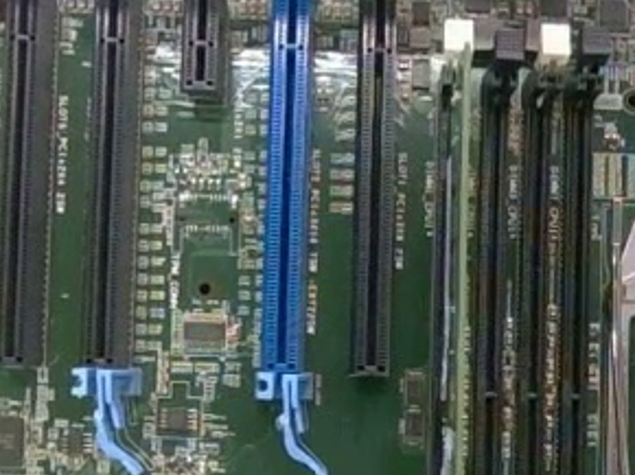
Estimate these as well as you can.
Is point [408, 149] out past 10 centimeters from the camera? yes
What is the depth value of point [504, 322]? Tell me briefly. Around 20.2 centimeters.
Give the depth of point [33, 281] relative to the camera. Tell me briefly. Approximately 21.1 centimeters.
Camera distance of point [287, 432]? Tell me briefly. Depth: 18.8 centimeters.
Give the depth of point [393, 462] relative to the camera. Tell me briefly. Its depth is about 20.0 centimeters.
